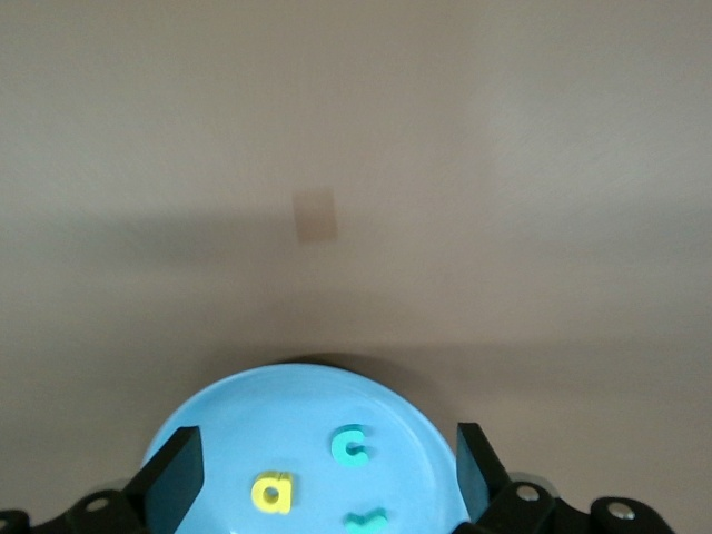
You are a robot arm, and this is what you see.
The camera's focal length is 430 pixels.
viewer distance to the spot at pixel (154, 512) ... 11 centimeters.
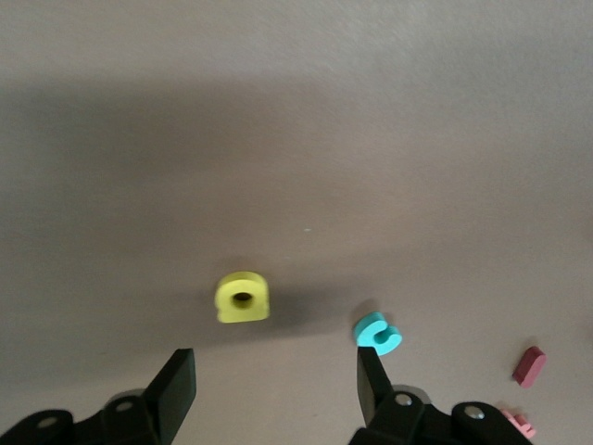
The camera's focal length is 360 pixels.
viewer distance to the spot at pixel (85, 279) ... 17 centimeters.
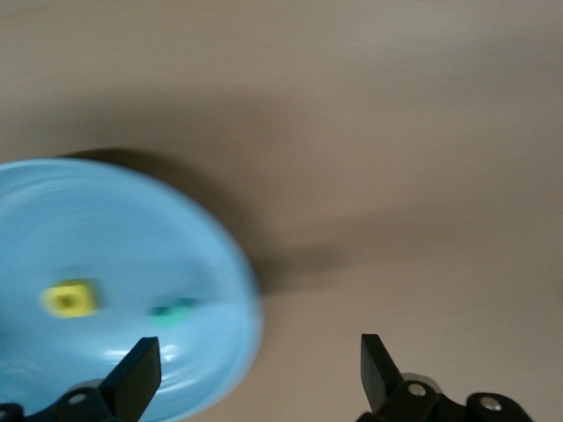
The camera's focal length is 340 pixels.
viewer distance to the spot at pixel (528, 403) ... 29 centimeters.
